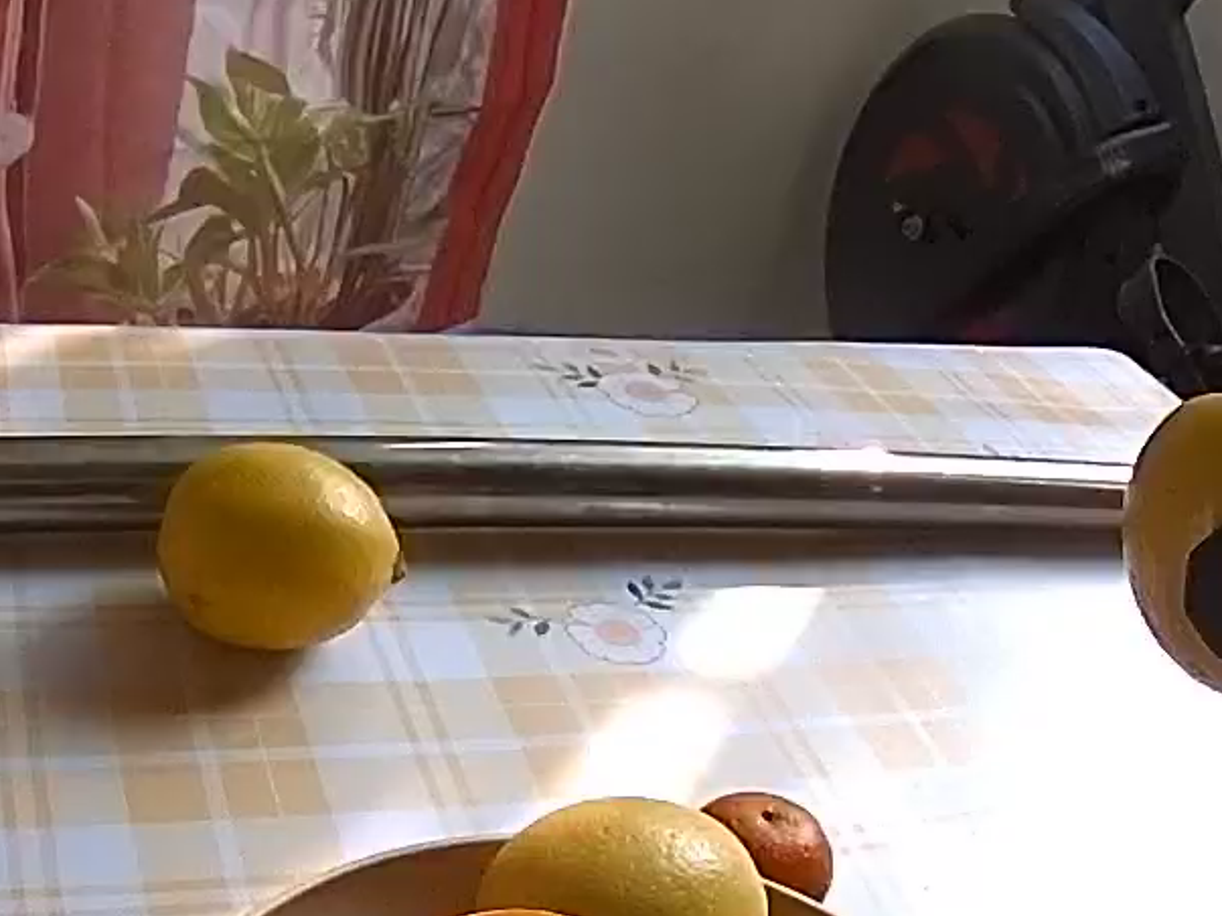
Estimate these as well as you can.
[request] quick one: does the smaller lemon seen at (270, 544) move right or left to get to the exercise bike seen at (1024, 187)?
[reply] right
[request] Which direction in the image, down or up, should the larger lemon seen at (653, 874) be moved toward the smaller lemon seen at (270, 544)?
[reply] up
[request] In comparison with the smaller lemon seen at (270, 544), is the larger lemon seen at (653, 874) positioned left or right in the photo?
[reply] right
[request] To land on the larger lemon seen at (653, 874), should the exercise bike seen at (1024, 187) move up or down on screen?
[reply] down
